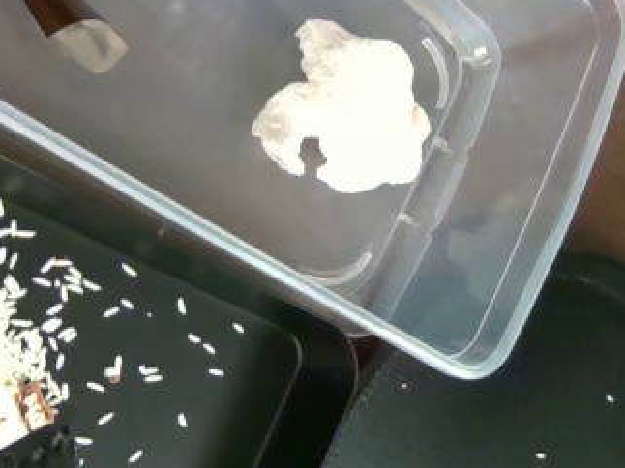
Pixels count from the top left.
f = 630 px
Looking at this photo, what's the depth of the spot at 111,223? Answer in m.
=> 0.271 metres.
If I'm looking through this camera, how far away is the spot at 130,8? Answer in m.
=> 0.277 metres.
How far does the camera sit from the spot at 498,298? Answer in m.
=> 0.239 metres.
